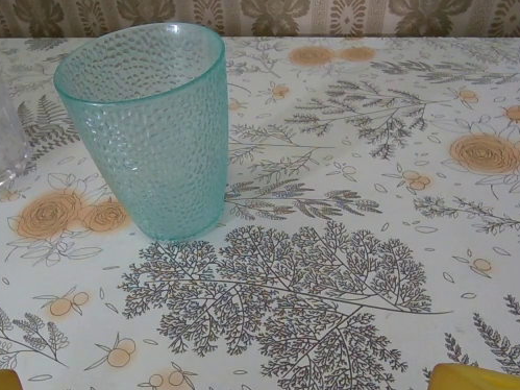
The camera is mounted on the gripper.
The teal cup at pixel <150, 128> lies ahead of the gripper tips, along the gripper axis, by 0.097 m.
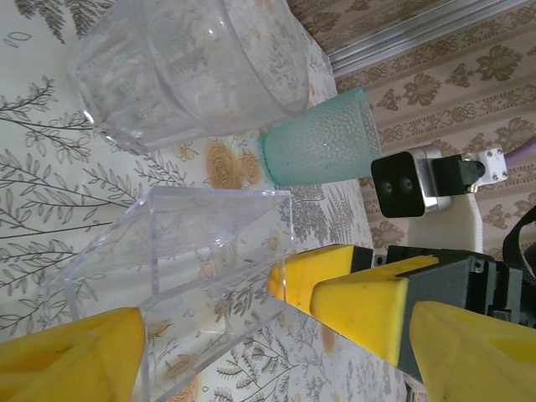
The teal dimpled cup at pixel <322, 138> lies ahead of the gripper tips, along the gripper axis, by 0.191 m.
